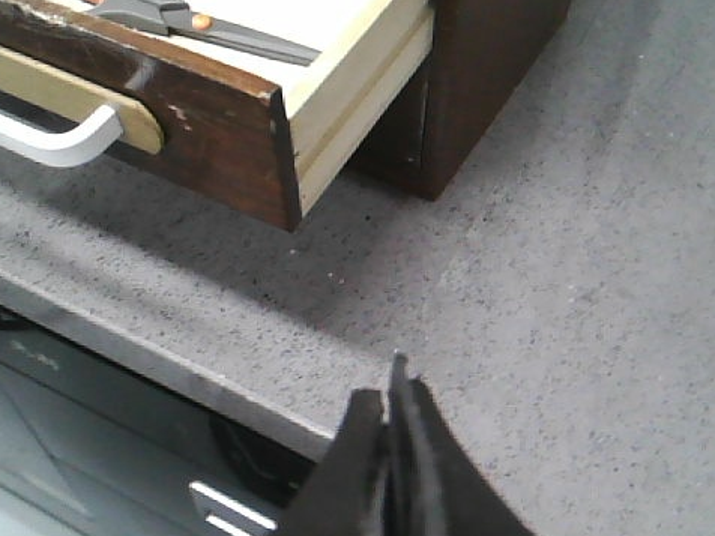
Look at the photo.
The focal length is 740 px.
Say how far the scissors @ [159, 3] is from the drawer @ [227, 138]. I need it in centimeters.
14.1 centimeters
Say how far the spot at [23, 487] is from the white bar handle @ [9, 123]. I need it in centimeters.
94.5 centimeters
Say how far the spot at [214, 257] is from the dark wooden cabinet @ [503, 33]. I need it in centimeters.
22.8 centimeters
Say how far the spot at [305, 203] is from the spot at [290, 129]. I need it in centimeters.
4.9 centimeters
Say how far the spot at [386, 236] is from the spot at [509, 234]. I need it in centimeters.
7.8 centimeters
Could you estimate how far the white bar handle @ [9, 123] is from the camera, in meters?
0.307 meters
